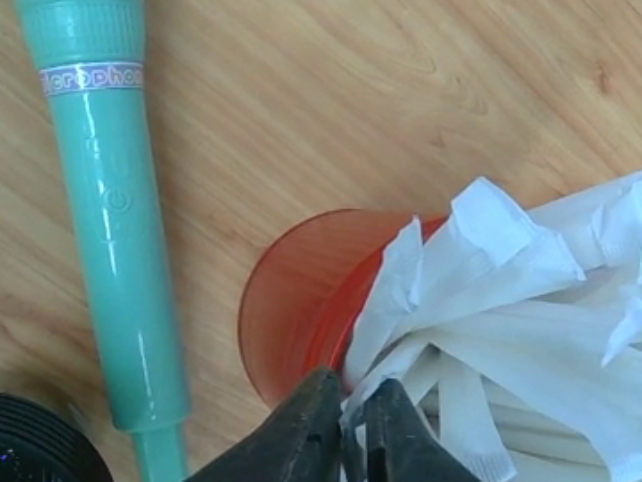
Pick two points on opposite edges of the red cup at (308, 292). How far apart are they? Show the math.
Real size ≈ 8.9 cm
Opposite edges: (260, 396), (348, 209)
Size in the image = √((348 − 260)² + (396 − 209)²) = 207 px
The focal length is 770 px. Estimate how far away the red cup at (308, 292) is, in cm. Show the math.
Distance from the camera = focal length × real size ÷ size in the image = 770 × 8.9 ÷ 207 = 33.1 cm
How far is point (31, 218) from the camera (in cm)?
30.6
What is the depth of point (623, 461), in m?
0.137
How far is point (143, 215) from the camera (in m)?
0.290
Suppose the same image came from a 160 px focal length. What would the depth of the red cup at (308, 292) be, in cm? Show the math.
Distance from the camera = focal length × real size ÷ size in the image = 160 × 8.9 ÷ 207 = 6.9 cm
